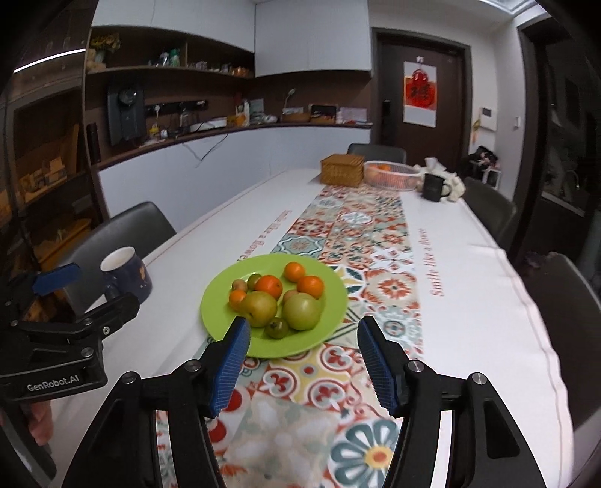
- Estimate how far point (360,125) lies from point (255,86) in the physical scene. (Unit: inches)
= 46.1
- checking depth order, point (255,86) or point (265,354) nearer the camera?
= point (265,354)
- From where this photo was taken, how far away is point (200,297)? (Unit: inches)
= 14.2
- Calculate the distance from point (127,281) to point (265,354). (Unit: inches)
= 10.5
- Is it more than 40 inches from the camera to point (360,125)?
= Yes.
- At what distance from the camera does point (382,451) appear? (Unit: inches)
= 6.4
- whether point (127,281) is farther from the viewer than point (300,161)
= No.
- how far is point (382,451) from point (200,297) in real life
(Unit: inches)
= 13.6
